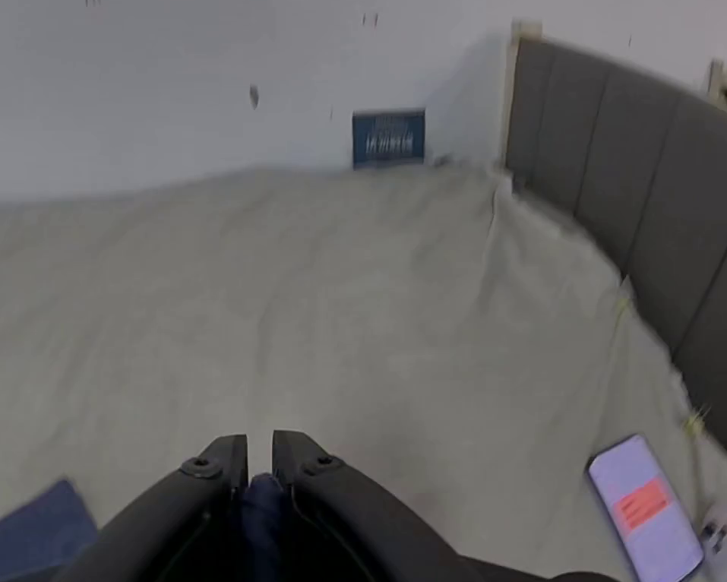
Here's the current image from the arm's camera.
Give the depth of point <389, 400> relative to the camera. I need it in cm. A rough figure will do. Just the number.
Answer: 46
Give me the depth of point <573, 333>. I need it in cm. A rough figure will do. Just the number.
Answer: 52
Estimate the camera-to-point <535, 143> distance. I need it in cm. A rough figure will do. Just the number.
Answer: 79
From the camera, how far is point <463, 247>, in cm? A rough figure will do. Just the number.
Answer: 67
